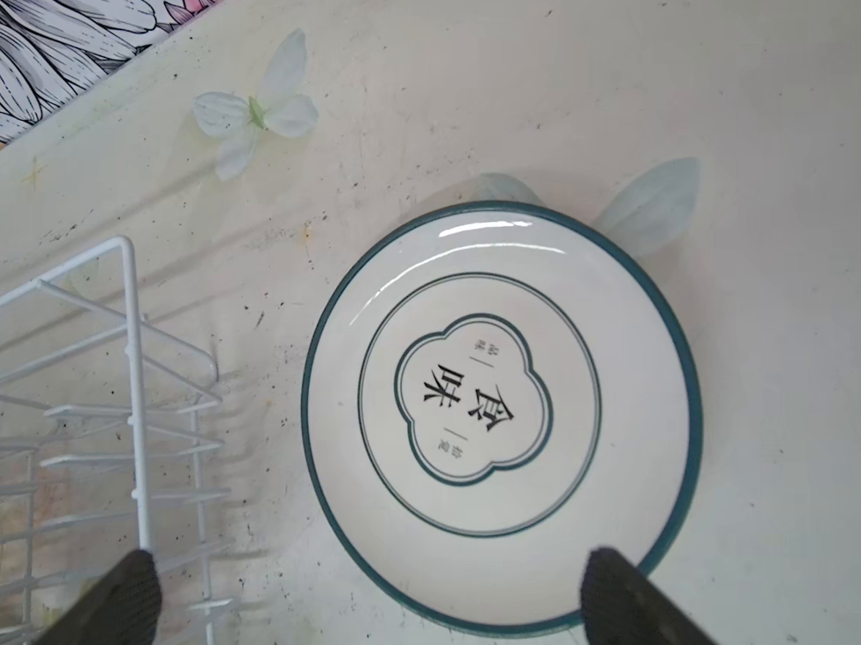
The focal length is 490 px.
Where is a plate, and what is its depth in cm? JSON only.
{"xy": [504, 408], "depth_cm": 22.9}
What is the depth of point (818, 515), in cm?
18.6
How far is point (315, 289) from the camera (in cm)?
30.2
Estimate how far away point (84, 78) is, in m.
0.475
